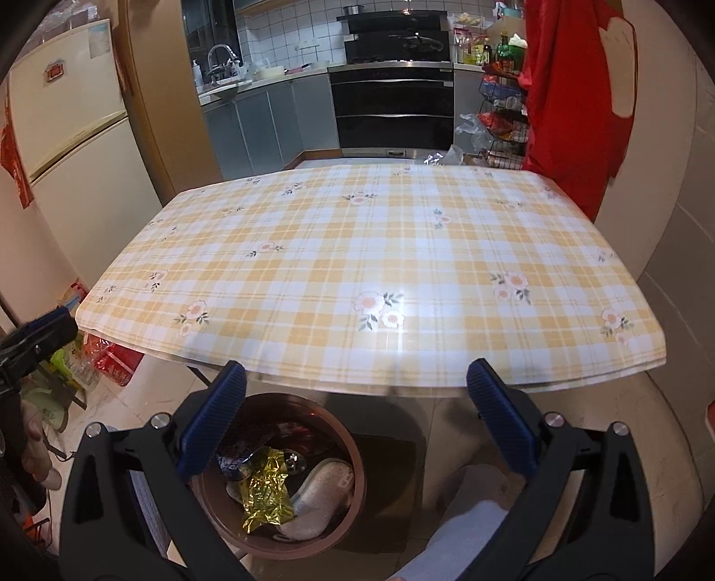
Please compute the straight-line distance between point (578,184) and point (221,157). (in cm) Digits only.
155.6

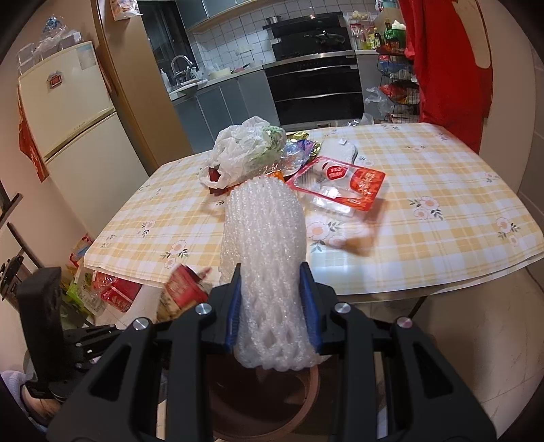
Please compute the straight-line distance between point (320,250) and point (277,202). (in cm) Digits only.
17.4

